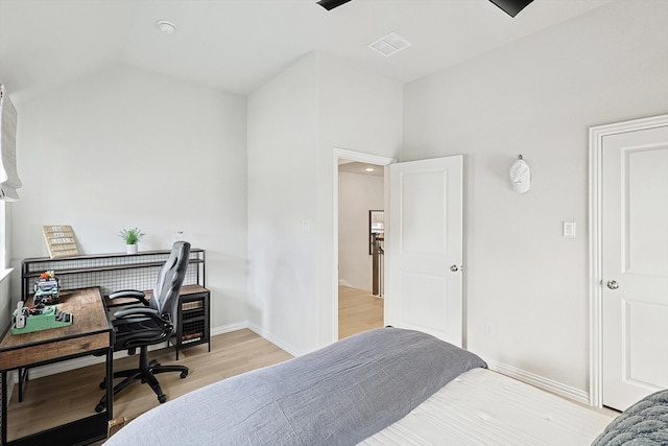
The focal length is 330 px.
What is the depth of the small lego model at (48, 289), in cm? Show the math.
Endpoints: (46, 270), (46, 305)
True span ≈ 25.6 cm
Apparent span = 305 - 270 = 35 px
Distance from the camera = focal length × true span / apparent span = 330 × 25.6 / 35 = 241.4 cm
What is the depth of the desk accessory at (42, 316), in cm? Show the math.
Endpoints: (12, 318), (73, 318)
True span ≈ 36.3 cm
Apparent span = 73 - 12 = 61 px
Distance from the camera = focal length × true span / apparent span = 330 × 36.3 / 61 = 196.4 cm
